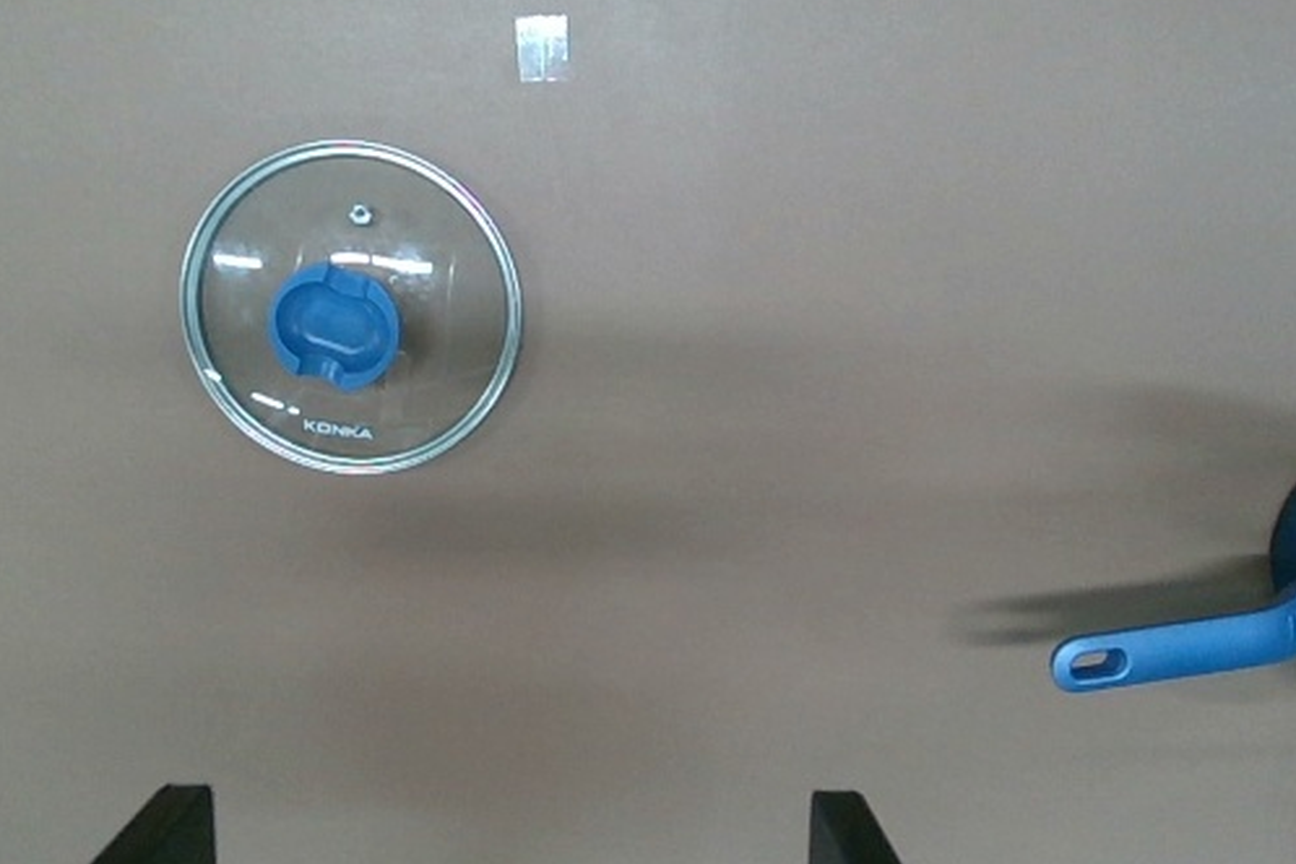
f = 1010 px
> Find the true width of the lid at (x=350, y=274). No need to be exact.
approximately 0.17 m
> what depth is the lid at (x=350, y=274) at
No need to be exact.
approximately 0.47 m
